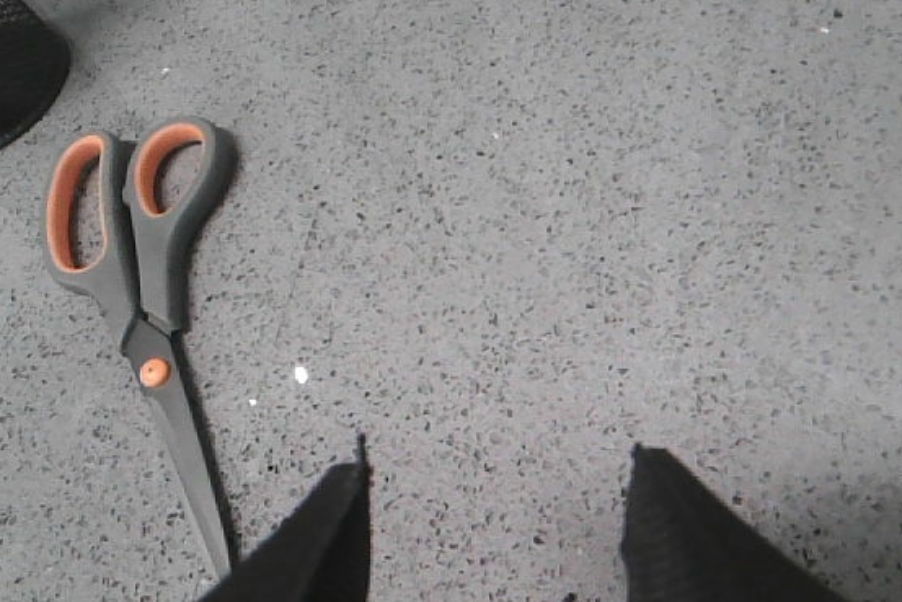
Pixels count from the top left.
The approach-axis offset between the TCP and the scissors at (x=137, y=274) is 0.185 m.
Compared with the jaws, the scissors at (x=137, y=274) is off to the left.
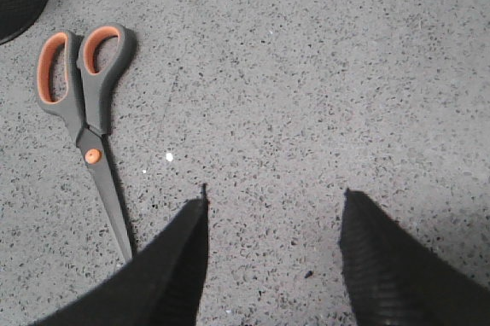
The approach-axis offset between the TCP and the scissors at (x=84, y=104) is 0.183 m.
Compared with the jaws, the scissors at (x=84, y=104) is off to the left.
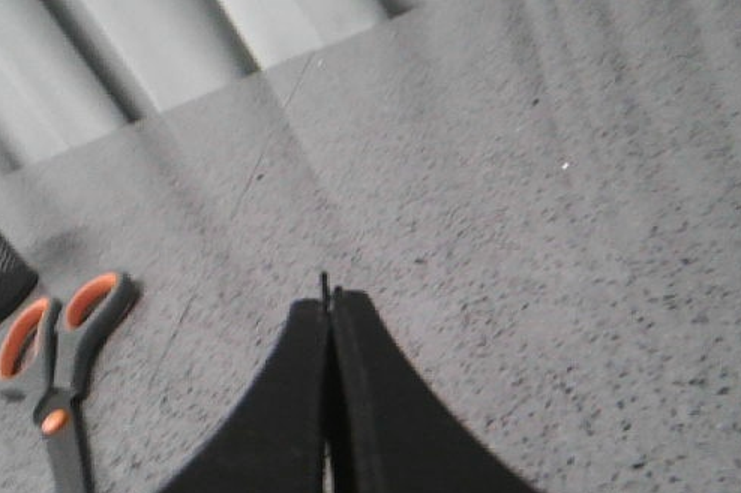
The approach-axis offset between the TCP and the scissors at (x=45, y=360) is 0.200 m.
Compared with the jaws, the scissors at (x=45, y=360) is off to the left.
